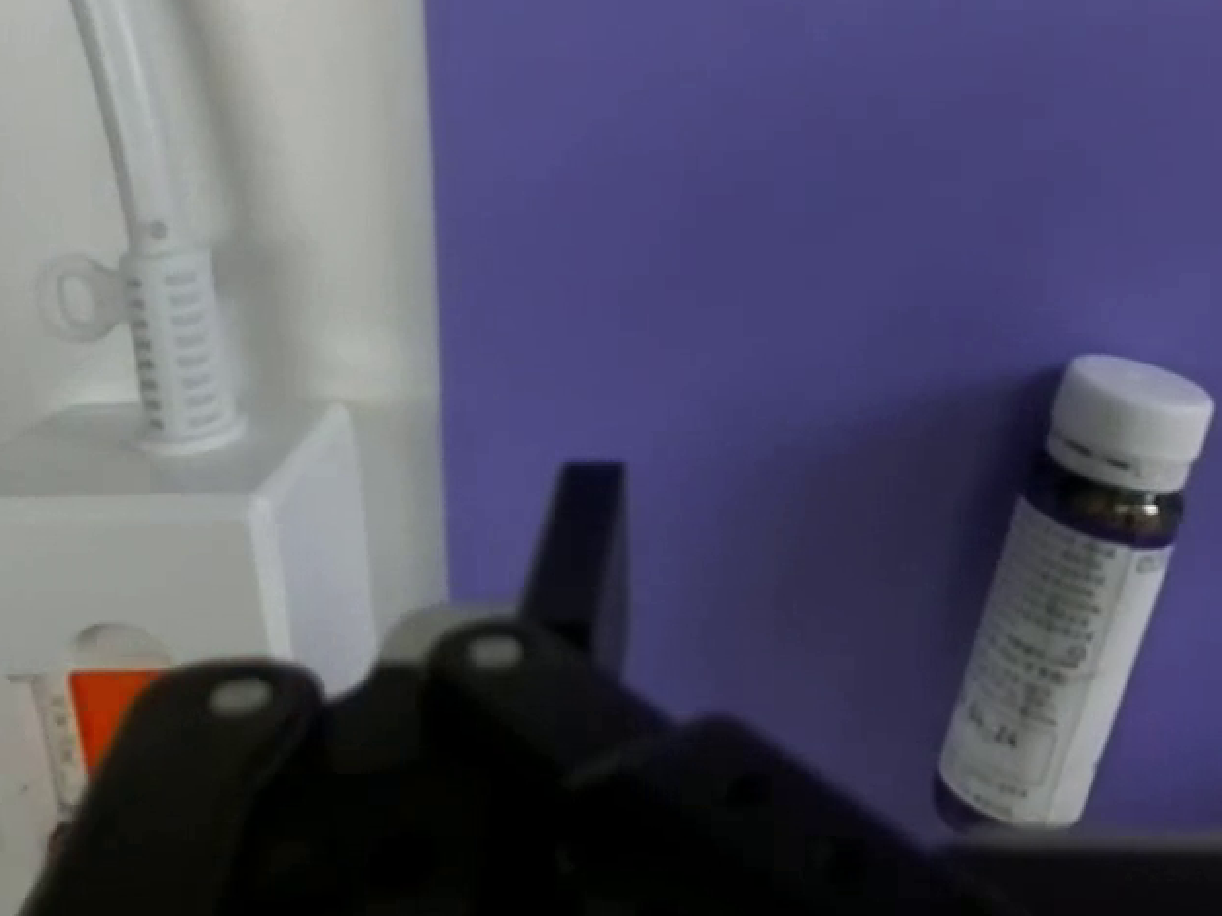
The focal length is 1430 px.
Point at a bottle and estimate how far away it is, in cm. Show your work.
Location: (1102, 501)
Edges: (995, 577), (1145, 627)
Apparent size = √((1145 − 995)² + (627 − 577)²) = 158 px
Real size ≈ 2.3 cm
Depth = focal length × real size / apparent size = 1430 × 2.3 / 158 = 20.8 cm
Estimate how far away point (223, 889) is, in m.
0.09
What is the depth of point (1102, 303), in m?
0.22
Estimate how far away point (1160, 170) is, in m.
0.21
